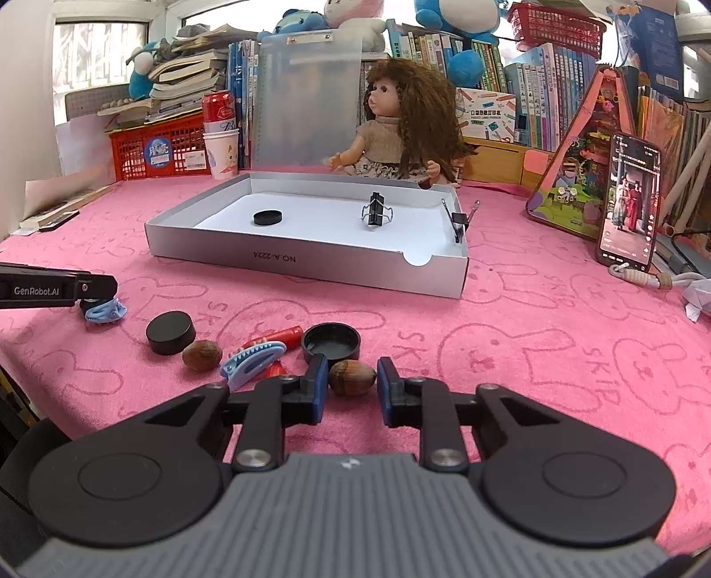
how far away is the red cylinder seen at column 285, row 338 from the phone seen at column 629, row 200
40.2cm.

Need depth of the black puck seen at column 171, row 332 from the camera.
18.7cm.

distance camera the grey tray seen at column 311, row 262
25.7cm.

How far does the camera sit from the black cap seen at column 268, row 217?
37.2cm.

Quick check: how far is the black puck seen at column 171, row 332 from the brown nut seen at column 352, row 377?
12.3cm.

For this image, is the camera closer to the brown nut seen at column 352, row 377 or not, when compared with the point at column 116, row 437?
No.

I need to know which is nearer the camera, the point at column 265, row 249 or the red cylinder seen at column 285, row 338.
The red cylinder seen at column 285, row 338.

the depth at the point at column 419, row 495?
4.6cm.

